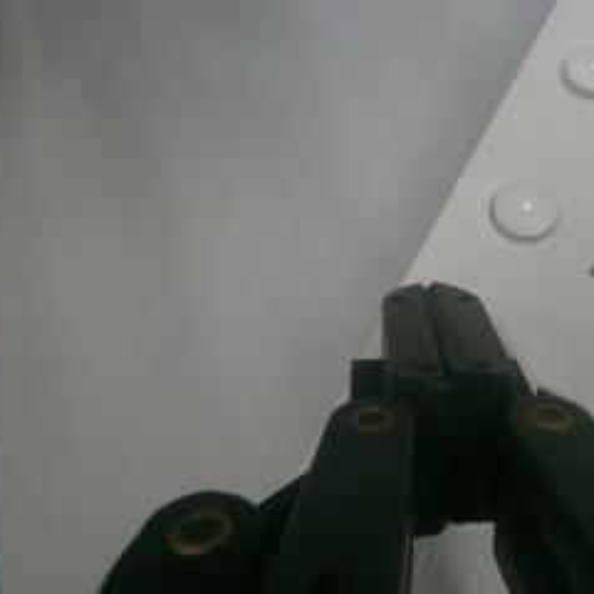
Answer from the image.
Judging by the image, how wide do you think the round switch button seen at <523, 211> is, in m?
0.015 metres

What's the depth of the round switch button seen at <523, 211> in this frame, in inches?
4.8 inches

